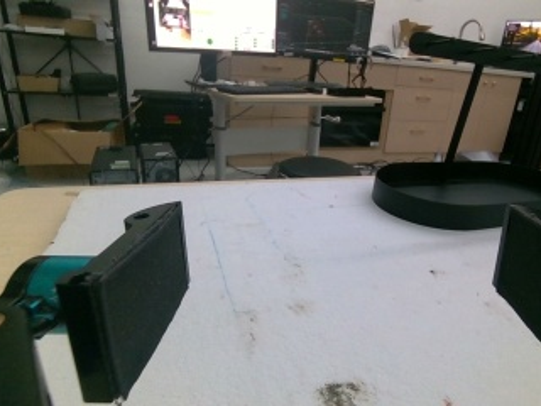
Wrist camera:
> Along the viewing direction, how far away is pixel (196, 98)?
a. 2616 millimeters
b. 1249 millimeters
a
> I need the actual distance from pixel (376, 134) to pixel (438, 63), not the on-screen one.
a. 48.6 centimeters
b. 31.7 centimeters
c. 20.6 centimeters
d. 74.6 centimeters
d
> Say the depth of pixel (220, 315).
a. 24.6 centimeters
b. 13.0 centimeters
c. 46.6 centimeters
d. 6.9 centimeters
a
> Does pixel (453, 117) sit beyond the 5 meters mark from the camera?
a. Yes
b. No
b
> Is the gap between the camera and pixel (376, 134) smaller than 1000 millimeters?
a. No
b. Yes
a
